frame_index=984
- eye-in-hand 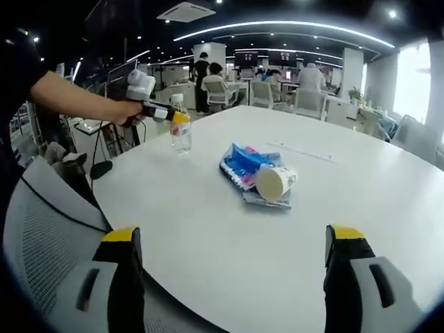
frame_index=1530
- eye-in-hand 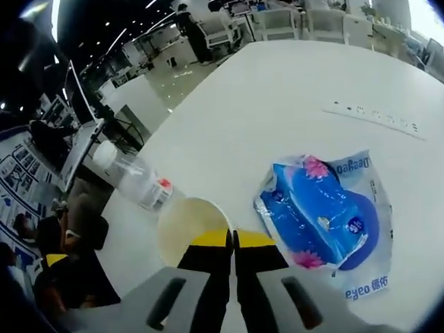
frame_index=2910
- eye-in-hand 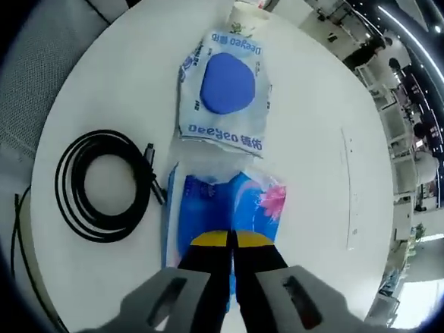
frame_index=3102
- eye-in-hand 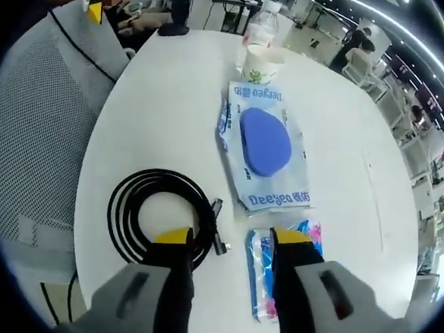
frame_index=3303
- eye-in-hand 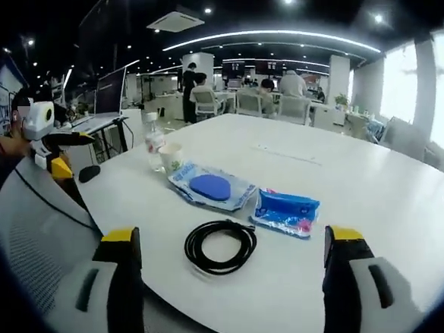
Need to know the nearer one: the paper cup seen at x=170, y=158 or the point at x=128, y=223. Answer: point at x=128, y=223
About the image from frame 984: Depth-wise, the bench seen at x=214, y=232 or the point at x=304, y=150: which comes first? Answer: bench seen at x=214, y=232
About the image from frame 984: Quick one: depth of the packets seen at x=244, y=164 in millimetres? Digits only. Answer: 404
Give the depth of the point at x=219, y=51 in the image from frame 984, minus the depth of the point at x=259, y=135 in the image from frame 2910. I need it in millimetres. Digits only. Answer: 4534
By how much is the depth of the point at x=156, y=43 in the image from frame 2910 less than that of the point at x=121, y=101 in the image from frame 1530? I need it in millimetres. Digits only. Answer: 1223
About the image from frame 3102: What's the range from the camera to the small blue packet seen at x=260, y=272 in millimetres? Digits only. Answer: 155
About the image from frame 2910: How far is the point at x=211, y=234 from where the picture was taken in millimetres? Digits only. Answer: 103
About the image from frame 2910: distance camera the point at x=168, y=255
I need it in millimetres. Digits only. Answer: 140
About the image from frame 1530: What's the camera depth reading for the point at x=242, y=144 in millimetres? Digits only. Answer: 310
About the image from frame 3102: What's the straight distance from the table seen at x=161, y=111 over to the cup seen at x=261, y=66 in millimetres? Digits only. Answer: 175
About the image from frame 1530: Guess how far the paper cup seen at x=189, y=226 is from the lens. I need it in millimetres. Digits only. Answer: 142
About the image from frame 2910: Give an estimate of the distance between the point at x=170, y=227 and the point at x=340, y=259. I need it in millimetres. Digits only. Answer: 339
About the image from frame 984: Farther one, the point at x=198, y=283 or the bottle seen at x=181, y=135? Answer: bottle seen at x=181, y=135
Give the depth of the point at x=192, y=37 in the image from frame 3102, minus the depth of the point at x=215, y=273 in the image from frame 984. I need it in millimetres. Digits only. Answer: 151
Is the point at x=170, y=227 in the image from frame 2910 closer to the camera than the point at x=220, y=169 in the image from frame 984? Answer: yes
